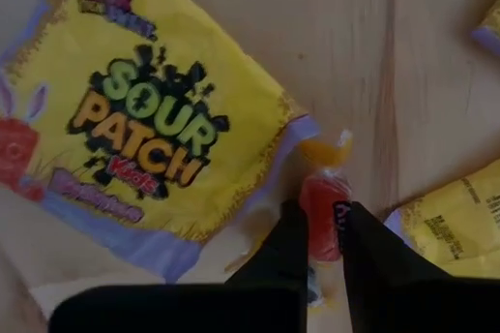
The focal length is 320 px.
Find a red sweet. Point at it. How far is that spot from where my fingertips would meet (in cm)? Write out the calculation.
Where the fingertips would meet: at (319, 213), depth ≈ 10.9 cm
Red sweet: at (326, 191), depth ≈ 10.1 cm
Ahead = object depth − fingertip depth = 10.1 − 10.9 = -0.8 cm
Right of the fingertips ≈ 0.2 cm
Down from the fingertips ≈ -0.9 cm
Straight-line distance = √(ahead² + right² + down²) = √((-0.8)² + 0.2² + (-0.9)²) = 1.2 cm
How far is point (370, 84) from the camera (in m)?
0.096
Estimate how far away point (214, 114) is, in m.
0.083
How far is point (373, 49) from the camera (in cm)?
9.2
